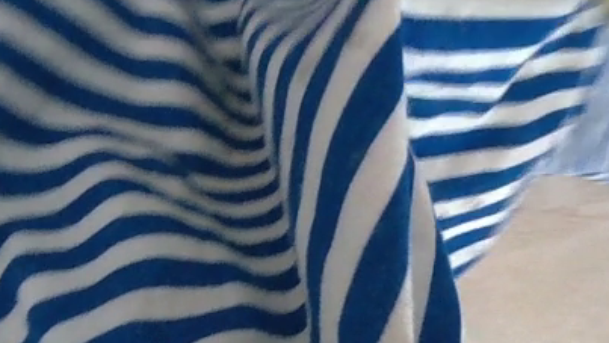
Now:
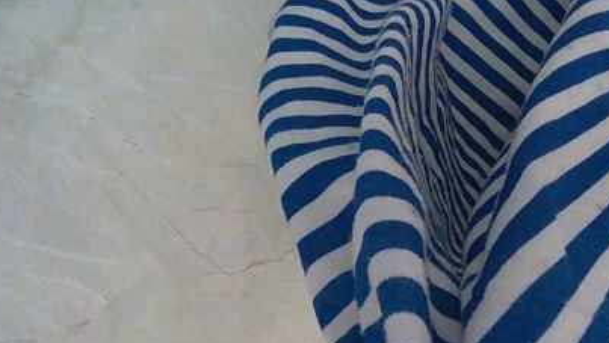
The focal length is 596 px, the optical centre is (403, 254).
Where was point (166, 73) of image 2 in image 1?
out of view
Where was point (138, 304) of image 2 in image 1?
out of view
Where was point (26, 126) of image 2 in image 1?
out of view
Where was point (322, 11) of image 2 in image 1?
out of view
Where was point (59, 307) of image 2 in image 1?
out of view
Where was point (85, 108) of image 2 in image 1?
out of view
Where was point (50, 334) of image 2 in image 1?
out of view
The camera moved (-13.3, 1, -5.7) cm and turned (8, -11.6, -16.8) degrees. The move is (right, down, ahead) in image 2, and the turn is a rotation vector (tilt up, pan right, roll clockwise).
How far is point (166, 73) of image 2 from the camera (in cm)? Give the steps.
In image 1: out of view, so can't triangulate
Depth by eye ≈ 21.7 cm
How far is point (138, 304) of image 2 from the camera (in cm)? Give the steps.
In image 1: out of view, so can't triangulate
Depth by eye ≈ 23.6 cm
